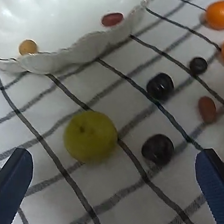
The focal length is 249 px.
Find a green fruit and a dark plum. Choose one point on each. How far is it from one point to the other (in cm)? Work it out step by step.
Green fruit: at (90, 136), depth ≈ 20.4 cm
Dark plum: at (158, 149), depth ≈ 20.7 cm
Gap across the image ≈ 5.9 cm
Depth gap = 20.7 − 20.4 = 0.3 cm
Straight-line distance = √(gap across the image² + depth gap²) = √(5.9² + 0.3²) = 5.9 cm
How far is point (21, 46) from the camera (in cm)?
32.2
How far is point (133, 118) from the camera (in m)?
0.254
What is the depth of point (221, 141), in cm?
21.9
